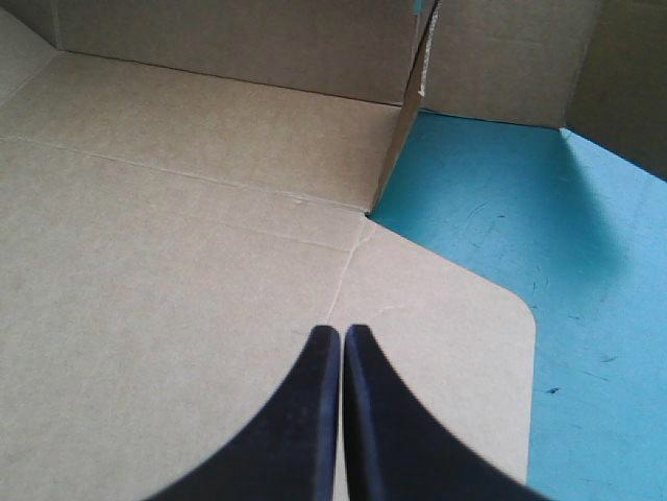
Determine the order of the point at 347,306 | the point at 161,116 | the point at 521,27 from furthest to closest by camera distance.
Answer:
the point at 161,116
the point at 521,27
the point at 347,306

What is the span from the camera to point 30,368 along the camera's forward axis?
248mm

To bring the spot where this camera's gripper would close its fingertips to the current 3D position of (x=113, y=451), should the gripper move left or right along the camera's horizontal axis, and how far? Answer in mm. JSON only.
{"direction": "left", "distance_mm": 96}

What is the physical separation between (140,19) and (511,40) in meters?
0.252

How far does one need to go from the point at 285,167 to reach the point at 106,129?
4.99 inches

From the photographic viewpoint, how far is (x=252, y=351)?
0.821ft

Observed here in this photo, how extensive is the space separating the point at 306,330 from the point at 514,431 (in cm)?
10.3

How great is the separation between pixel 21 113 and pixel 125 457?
25.8 cm

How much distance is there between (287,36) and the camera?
1.132 feet

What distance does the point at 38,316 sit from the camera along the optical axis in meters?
0.264

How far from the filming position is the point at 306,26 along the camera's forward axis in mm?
337

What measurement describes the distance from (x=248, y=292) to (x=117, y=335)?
6.7 cm

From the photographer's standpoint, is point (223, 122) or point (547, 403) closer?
point (547, 403)

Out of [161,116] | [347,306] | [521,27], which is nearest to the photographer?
[347,306]

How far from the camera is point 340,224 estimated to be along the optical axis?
295 millimetres

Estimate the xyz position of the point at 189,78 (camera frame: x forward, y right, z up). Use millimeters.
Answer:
(379, -104, 108)

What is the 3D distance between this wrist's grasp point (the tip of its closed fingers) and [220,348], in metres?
0.144

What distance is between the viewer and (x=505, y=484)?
63 mm

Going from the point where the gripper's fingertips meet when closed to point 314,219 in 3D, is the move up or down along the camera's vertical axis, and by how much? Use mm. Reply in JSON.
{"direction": "up", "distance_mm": 36}

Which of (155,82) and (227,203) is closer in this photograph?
(227,203)

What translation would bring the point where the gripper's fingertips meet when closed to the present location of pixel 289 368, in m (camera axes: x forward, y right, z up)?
(0.122, -0.022, -0.036)

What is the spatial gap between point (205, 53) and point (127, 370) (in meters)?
0.229

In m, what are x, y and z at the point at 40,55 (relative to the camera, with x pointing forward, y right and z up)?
(0.395, -0.222, 0.129)

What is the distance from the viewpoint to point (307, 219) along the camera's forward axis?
0.977ft

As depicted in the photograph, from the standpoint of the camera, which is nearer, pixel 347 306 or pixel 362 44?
pixel 347 306

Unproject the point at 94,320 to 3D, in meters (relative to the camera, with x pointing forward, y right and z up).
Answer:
(0.262, -0.120, -0.048)

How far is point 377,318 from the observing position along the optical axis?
0.850ft
